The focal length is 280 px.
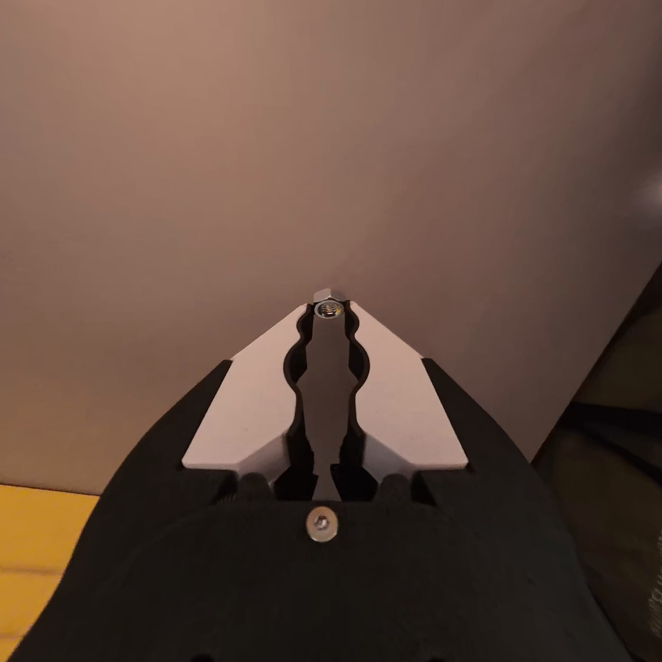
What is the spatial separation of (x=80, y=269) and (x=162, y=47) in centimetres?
11.5

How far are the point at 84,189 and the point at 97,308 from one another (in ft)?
0.199

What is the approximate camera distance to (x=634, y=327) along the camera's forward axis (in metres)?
0.222

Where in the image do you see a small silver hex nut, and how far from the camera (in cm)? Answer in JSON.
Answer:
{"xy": [327, 295], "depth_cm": 14.6}

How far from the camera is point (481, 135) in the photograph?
0.538ft

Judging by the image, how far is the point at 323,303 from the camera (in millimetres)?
146

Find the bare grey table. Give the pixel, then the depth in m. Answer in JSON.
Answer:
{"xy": [322, 143], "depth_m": 0.151}

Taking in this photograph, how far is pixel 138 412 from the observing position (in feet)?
0.579

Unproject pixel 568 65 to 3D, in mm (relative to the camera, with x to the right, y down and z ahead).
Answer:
(137, -154, 161)

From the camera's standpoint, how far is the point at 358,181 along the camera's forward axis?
160mm

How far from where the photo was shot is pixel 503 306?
200mm

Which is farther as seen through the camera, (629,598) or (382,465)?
(629,598)

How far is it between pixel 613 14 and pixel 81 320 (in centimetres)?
34.6

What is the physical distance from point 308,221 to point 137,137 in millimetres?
91

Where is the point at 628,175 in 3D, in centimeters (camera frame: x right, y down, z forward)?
(20.1, -10.5, 18.7)

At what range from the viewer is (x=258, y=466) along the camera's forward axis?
2.61 inches

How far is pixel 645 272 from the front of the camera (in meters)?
0.213

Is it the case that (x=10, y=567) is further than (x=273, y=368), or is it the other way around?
(x=10, y=567)
